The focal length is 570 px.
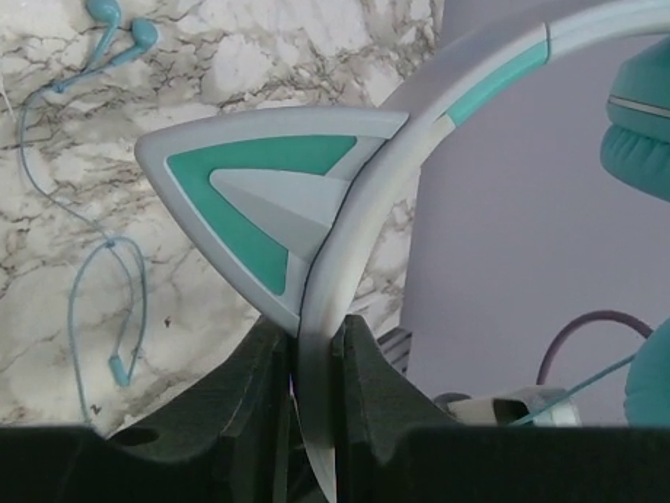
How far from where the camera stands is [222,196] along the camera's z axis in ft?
0.38

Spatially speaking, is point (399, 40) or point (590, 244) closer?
point (399, 40)

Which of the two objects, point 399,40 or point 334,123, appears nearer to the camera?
point 334,123

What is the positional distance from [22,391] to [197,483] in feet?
1.15

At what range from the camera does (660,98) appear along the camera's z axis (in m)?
0.13

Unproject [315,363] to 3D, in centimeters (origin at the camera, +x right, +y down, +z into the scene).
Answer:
(-0.4, 2.5, 12.6)

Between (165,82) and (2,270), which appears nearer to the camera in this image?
(2,270)

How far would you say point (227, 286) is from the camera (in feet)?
1.62

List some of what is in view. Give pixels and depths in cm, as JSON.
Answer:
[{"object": "cat-ear headphones", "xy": [364, 187], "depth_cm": 11.5}]

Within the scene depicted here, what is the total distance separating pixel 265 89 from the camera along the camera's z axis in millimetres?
476

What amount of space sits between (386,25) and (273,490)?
0.60 metres

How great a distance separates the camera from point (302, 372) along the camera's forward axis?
127mm

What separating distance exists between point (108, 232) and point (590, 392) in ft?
2.10

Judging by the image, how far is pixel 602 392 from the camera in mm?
734

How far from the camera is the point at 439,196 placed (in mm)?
813

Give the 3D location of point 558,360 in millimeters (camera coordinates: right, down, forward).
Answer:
(300, 146, 761)

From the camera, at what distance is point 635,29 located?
0.11 meters

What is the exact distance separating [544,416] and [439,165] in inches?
22.92
